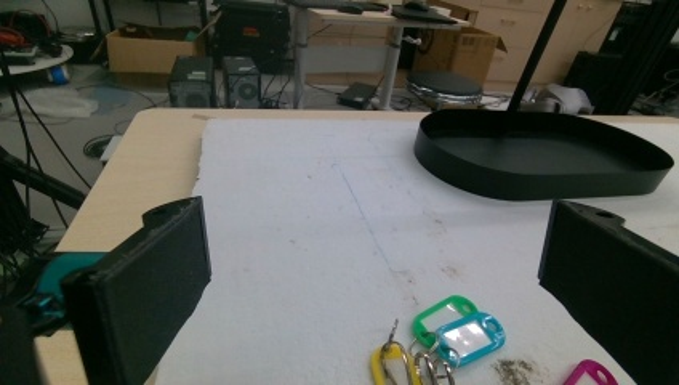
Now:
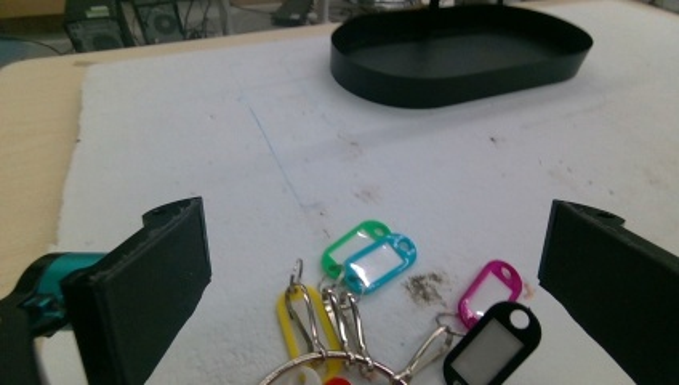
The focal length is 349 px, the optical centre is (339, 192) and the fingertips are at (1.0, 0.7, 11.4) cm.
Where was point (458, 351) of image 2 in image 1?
out of view
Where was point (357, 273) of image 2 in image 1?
[450, 344]
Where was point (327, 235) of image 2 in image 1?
[416, 302]
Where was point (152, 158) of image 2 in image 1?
[258, 204]
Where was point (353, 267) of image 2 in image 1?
[445, 337]
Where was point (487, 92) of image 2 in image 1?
[564, 194]
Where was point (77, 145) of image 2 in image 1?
[196, 182]
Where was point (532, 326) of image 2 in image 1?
out of view
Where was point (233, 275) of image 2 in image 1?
[328, 323]
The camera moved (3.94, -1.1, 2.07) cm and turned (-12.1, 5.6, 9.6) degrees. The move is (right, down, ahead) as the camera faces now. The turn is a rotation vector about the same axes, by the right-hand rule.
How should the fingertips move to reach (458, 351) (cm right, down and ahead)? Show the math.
Same point in image 1: out of view, so can't triangulate
Estimated depth ≈ 15.0 cm
Right of the camera = (x − centre x) × depth ÷ focal length = (458 − 339) × 15.0 ÷ 349 = 5.1 cm
Down from the camera = (y − centre y) × depth ÷ focal length = (351 − 192) × 15.0 ÷ 349 = 6.8 cm
Offset = (right, down, depth) − fingertips = (5.1, 6.8, 15.0) − (1.0, 0.7, 11.4) = (4.1, 6.1, 3.6) cm
Between the fingers? no
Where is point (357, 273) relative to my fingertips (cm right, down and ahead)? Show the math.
Same point in image 1: (450, 344)
Lens distortion: small
Without the rotation = (450, 344) rotated by (12.1, -5.6, -9.6) degrees = (424, 244)
Disparity in x = 424 − 357 = 67 px
Pixels from centre = 424 − 339 = 85 px
Depth = (focal length × move right − pixels from centre × move ahead) ÷ disparity = (349 × 3.94 − 85 × 2.07) ÷ 67 = (1375.06 − 175.95) ÷ 67 = 1199.11 ÷ 67 = 17.9 cm
Right of the camera = (x − centre x) × depth ÷ focal length = (357 − 339) × 17.9 ÷ 349 = 0.9 cm
Down from the camera = (y − centre y) × depth ÷ focal length = (273 − 192) × 17.9 ÷ 349 = 4.2 cm
Offset = (right, down, depth) − fingertips = (0.9, 4.2, 17.9) − (1.0, 0.7, 11.4) = (-0.1, 3.5, 6.5) cm
Between the fingers? no
